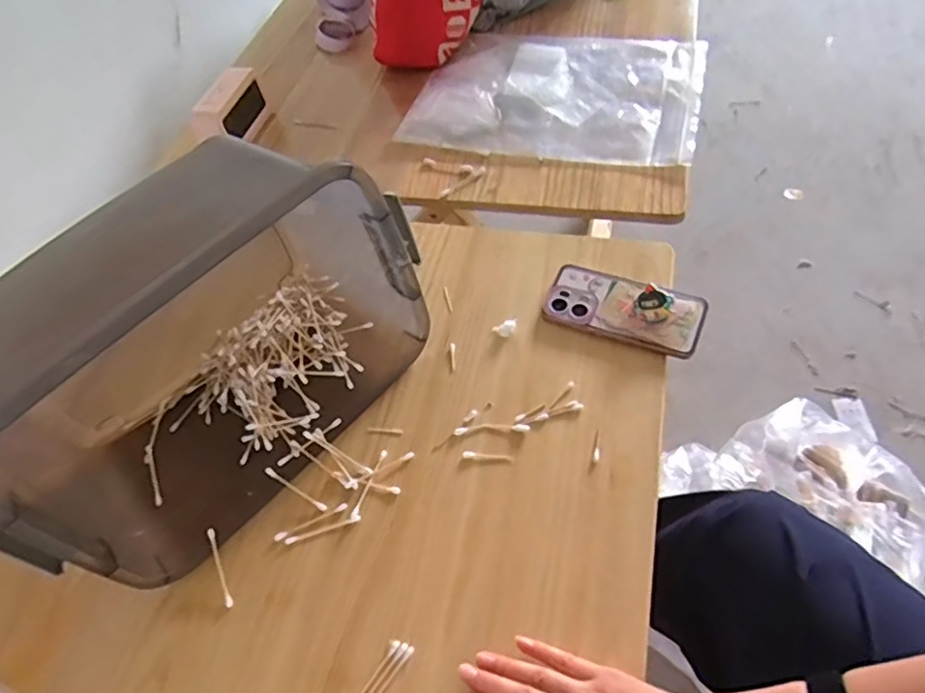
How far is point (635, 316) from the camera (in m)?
0.64
